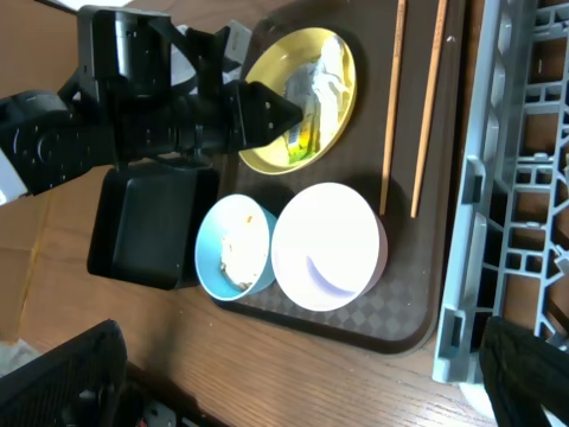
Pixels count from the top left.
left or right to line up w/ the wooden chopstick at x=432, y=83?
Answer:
Right
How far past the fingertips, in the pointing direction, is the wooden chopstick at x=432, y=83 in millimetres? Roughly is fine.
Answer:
Approximately 314 millimeters
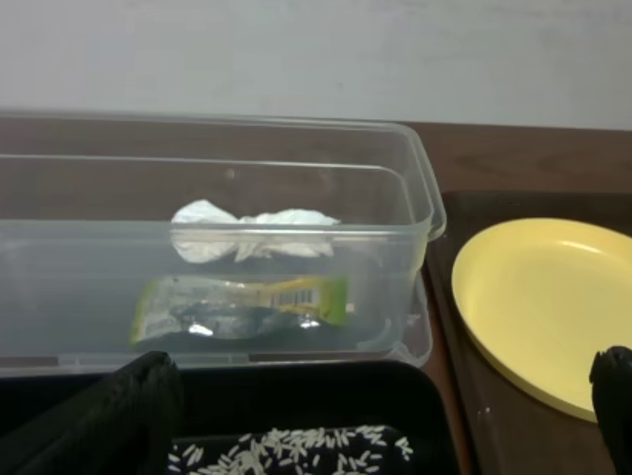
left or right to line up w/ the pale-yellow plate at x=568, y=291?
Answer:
Right
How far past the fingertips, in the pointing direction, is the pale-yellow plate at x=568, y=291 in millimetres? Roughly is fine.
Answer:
Approximately 224 millimeters
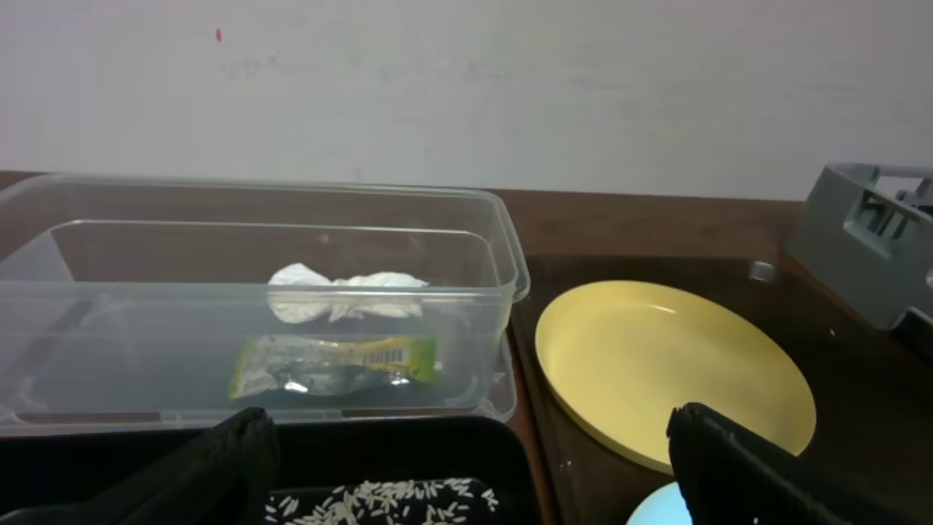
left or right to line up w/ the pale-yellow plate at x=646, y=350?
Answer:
Right
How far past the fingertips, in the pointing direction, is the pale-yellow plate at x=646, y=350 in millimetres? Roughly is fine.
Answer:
Approximately 224 millimeters
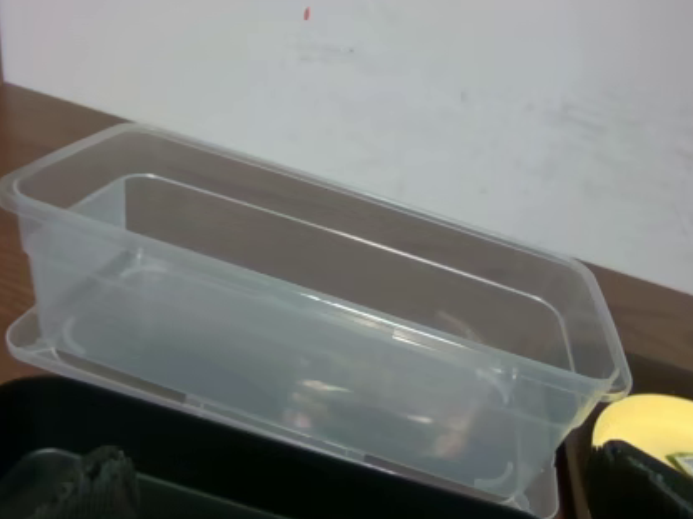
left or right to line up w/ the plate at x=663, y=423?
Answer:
Right
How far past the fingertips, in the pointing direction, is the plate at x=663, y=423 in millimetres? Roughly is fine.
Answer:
Approximately 223 millimeters
